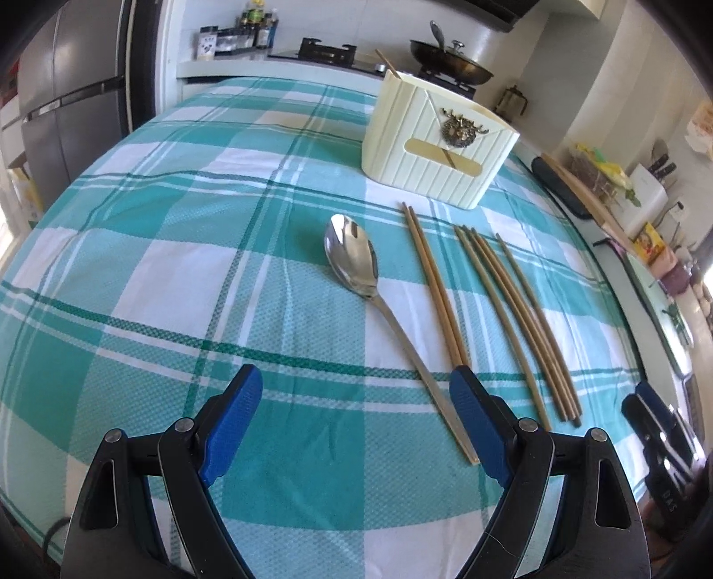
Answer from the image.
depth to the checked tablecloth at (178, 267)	17 cm
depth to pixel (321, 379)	15 cm
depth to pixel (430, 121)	24 cm
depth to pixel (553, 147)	71 cm
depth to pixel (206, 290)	17 cm
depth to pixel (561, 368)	21 cm
